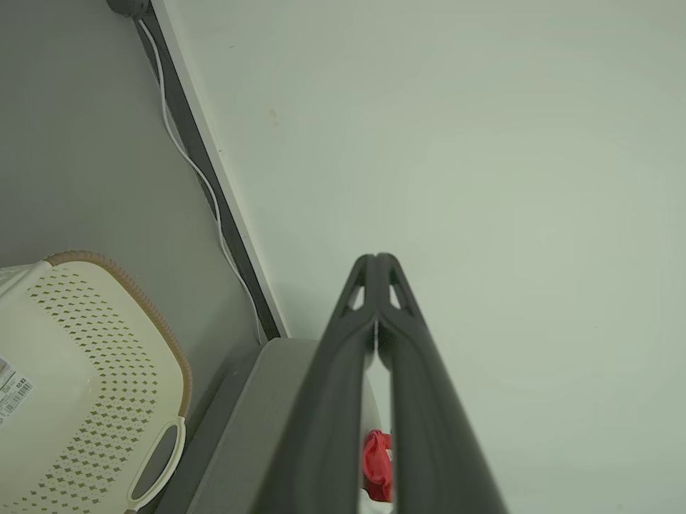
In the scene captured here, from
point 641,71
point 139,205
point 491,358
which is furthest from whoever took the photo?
point 491,358

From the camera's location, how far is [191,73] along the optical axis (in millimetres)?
491

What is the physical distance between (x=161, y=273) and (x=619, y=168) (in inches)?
23.89

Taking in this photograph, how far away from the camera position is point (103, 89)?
0.40 meters

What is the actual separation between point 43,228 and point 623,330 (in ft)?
2.48

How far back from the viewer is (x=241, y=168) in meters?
0.55

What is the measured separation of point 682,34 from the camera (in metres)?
0.32

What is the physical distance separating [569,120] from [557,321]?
30.9 cm

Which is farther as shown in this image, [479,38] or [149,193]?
[149,193]

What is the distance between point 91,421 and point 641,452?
3.069 feet

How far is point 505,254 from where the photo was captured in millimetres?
499

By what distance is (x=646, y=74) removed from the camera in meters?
0.34

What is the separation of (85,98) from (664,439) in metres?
1.06

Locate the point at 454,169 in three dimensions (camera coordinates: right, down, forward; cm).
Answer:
(15.0, -11.8, 45.8)

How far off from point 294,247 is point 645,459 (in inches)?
32.29

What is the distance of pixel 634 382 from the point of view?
55.3 centimetres

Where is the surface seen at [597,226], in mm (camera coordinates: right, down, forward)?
(341, -41, 442)

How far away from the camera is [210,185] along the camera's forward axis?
1.800ft

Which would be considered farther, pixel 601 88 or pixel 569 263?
pixel 569 263

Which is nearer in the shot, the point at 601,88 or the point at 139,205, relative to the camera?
the point at 601,88

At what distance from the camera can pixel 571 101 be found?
38.0 cm

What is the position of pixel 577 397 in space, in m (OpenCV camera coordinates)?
(0.426, 0.256, 0.604)

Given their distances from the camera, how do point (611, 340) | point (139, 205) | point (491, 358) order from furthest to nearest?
point (491, 358) > point (611, 340) > point (139, 205)
